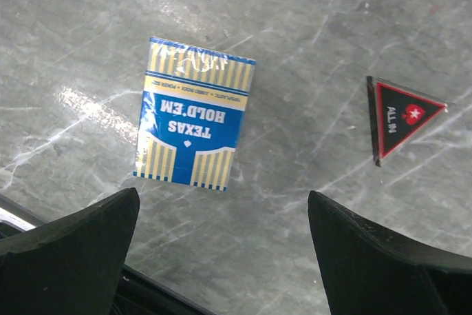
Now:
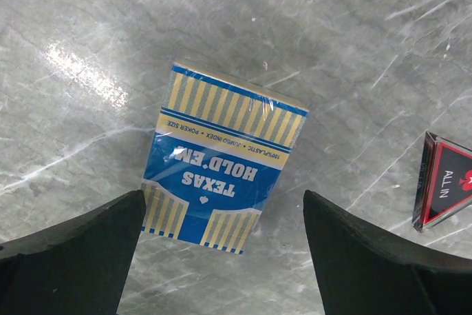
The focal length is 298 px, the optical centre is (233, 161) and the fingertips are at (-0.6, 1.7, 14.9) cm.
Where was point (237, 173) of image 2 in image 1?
[210, 118]
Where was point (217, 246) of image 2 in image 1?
[204, 185]
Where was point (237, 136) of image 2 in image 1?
[204, 86]
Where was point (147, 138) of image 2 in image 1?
[140, 99]
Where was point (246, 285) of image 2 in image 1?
[237, 231]
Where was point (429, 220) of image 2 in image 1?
[385, 154]
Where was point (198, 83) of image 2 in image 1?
[169, 48]
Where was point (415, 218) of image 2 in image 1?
[376, 156]
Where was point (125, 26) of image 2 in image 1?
[119, 12]
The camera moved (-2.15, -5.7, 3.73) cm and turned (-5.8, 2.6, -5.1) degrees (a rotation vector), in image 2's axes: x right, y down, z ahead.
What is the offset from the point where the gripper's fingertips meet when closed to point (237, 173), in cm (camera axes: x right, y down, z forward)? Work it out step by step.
Same point in image 1: (210, 118)
Lens distortion: small
With the camera's turn undone = (210, 118) rotated by (5.8, -2.6, 5.1) degrees = (201, 84)
Shift in y = 84 - 173 = -89 px
Pixels from centre = 84 - 161 = -77 px
Depth = (focal length * move down - pixels from centre * move ahead) / shift = (298 * (-5.7) - (-77) * 3.73) / (-89) = (-1698.6 - (-287.21)) / (-89) = -1411.39 / (-89) = 15.9 cm
Right of the camera = (x - centre x) * depth / focal length = (237 - 233) * 15.9 / 298 = 0.2 cm
Down from the camera = (y - centre y) * depth / focal length = (173 - 161) * 15.9 / 298 = 0.6 cm
Offset = (right, down, depth) - fingertips = (0.2, 0.6, 15.9) - (-0.6, 1.7, 14.9) = (0.8, -1.1, 1.0) cm
Between the fingers? maybe
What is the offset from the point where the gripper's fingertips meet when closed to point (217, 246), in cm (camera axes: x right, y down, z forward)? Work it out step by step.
Same point in image 1: (204, 185)
Lens distortion: small
With the camera's turn undone = (204, 185) rotated by (5.8, -2.6, 5.1) degrees = (190, 152)
Shift in y = 152 - 246 = -94 px
Pixels from centre = 152 - 161 = -9 px
Depth = (focal length * move down - pixels from centre * move ahead) / shift = (298 * (-5.7) - (-9) * 3.73) / (-94) = (-1698.6 - (-33.57)) / (-94) = -1665.03 / (-94) = 17.7 cm
Right of the camera = (x - centre x) * depth / focal length = (217 - 233) * 17.7 / 298 = -1.0 cm
Down from the camera = (y - centre y) * depth / focal length = (246 - 161) * 17.7 / 298 = 5.0 cm
Offset = (right, down, depth) - fingertips = (-1.0, 5.0, 17.7) - (-0.6, 1.7, 14.9) = (-0.4, 3.3, 2.8) cm
Between the fingers? no
